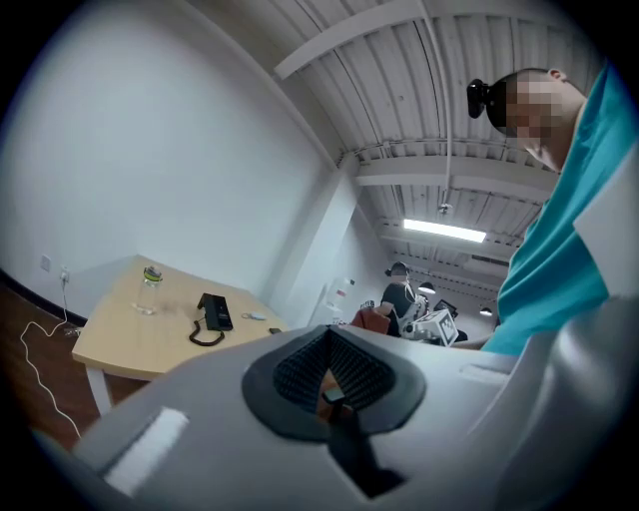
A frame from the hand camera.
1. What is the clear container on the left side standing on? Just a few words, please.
On a light wooden table
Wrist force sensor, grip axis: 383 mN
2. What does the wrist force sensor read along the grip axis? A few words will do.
383 mN
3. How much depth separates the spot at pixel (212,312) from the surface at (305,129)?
81 cm
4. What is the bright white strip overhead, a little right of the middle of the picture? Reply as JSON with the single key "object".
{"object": "ceiling light"}
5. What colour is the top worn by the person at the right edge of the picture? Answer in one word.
Teal
